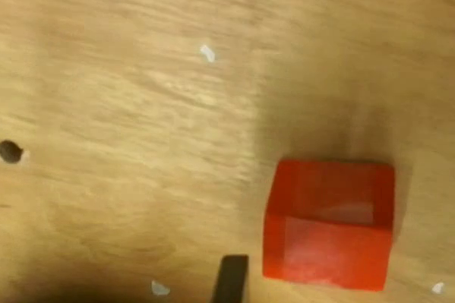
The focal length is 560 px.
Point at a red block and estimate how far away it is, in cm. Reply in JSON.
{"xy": [329, 226], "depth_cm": 16.8}
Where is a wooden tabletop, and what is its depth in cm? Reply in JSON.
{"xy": [109, 93], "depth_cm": 19.1}
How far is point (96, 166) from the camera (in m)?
0.205
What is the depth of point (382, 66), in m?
0.177
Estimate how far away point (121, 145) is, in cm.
20.0
